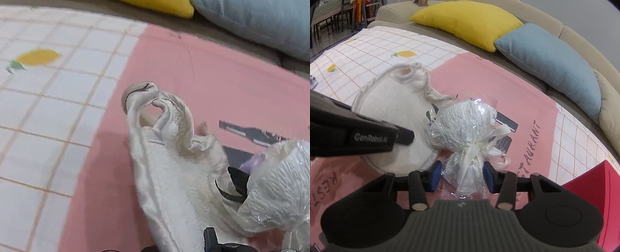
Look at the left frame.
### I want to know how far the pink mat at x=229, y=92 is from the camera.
About 11.7 inches.

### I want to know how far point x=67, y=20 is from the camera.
About 13.9 inches.

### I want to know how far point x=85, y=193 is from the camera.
About 7.0 inches.

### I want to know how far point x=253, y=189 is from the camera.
About 5.6 inches.

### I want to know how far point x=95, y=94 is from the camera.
About 9.9 inches.

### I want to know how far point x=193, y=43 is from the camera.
About 14.2 inches.

